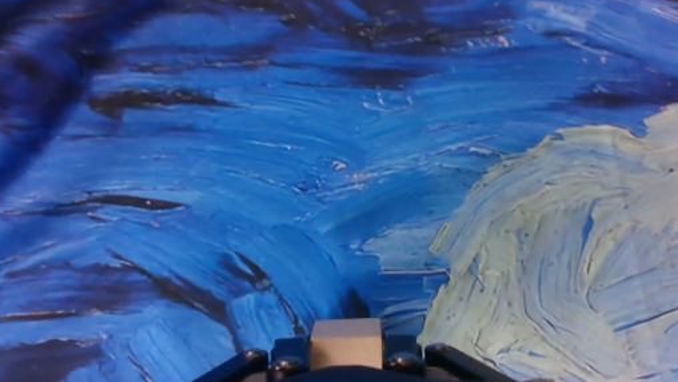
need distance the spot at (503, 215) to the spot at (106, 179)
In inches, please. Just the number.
7.4
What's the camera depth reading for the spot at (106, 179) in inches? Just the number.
11.3
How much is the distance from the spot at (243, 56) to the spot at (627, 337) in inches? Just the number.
8.8
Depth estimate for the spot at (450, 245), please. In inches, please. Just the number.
11.2
